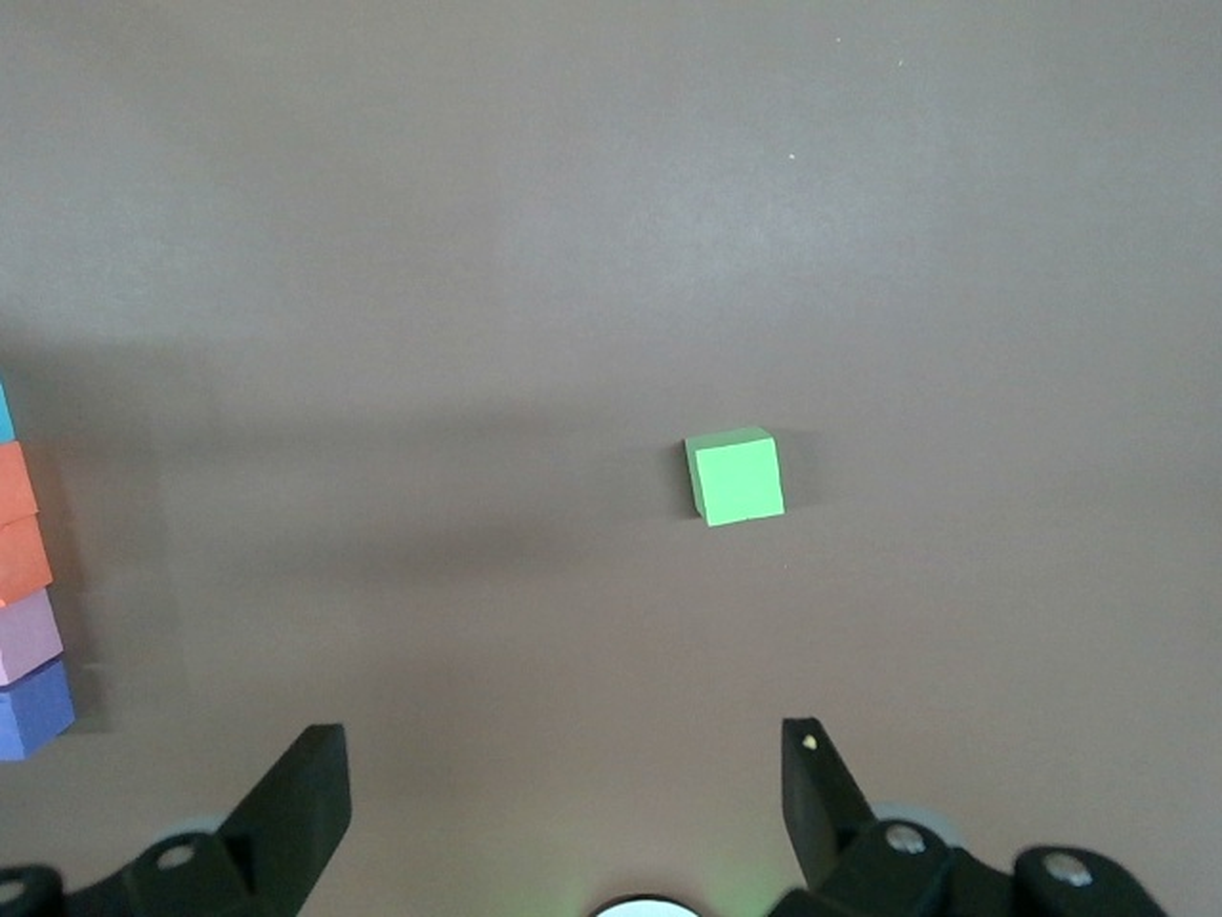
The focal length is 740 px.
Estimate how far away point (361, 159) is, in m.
0.556
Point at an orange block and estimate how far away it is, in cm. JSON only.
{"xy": [23, 554], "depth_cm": 59.6}
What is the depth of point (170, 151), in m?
0.555
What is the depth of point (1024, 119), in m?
0.550
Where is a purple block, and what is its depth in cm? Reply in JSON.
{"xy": [27, 621], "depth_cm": 59.9}
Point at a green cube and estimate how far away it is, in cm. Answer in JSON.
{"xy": [736, 469], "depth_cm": 54.9}
